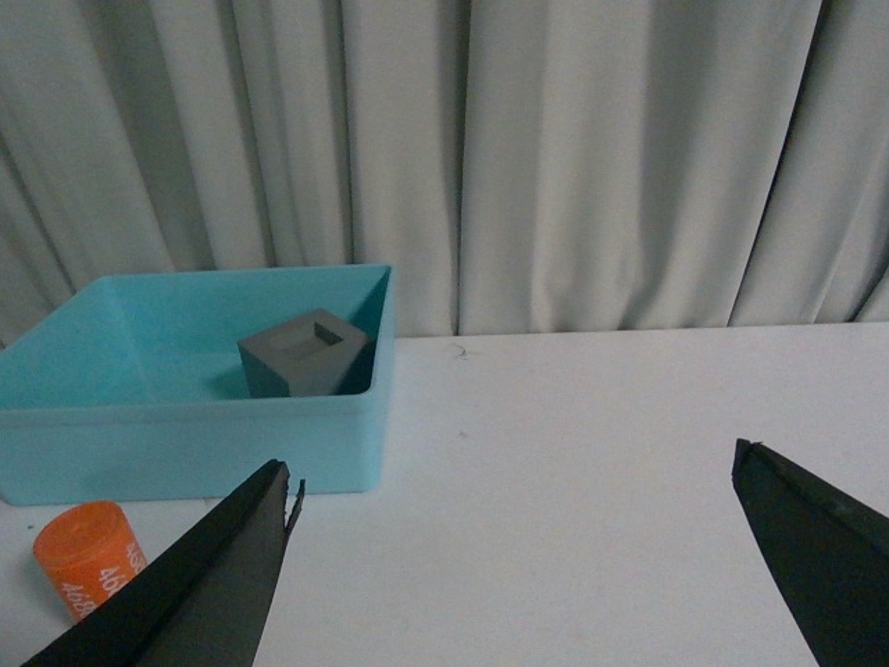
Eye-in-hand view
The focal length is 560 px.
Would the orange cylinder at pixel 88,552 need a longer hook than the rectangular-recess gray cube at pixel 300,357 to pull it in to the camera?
No.
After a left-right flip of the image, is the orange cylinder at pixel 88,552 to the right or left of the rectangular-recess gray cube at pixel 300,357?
Right.
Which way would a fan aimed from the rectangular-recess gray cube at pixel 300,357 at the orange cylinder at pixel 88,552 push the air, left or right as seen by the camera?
Left.
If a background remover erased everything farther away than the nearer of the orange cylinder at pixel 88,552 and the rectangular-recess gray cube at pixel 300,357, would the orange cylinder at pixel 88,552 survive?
Yes.
